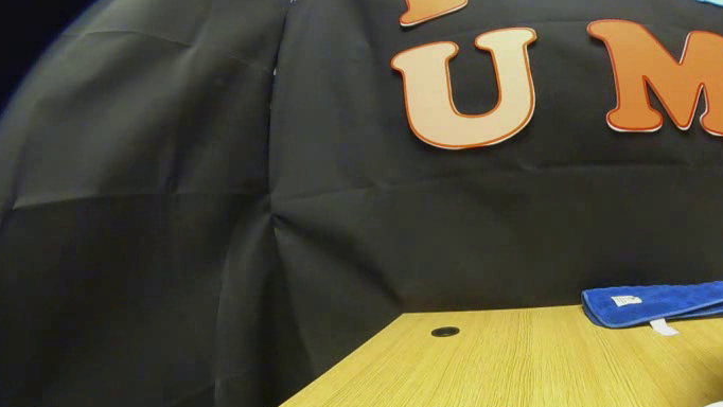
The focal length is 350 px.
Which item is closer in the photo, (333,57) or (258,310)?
(258,310)

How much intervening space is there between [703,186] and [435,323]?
0.697m

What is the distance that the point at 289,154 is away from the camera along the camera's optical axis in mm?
823

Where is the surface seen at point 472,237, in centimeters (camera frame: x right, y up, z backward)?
(23.6, -8.2, -69.5)

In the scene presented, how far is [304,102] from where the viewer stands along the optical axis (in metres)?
0.828

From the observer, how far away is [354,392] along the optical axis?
390mm

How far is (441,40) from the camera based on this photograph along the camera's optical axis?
714mm

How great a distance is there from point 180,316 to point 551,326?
2.341 ft

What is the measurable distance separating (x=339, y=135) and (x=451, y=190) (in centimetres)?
30.8

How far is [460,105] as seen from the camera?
69.9 centimetres

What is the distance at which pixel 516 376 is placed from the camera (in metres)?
0.363

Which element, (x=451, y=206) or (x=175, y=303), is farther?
(x=451, y=206)

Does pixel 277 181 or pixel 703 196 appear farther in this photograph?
pixel 277 181

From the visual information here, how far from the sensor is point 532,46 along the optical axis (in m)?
0.608

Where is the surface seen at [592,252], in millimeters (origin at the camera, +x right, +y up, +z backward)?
(472, -99, -576)

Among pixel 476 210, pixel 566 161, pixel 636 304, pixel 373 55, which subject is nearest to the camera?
pixel 636 304

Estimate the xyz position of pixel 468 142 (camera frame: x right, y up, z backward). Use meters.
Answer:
(0.217, 0.154, -0.695)

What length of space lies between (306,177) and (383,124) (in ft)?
0.734

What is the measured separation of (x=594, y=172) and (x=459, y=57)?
0.415 m

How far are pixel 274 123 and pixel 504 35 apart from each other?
1.907 feet

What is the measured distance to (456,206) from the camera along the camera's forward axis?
70.5 centimetres

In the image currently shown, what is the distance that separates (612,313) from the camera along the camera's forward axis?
1.548ft

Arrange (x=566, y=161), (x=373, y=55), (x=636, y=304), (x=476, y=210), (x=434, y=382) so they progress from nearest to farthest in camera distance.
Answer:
(x=434, y=382), (x=636, y=304), (x=566, y=161), (x=476, y=210), (x=373, y=55)
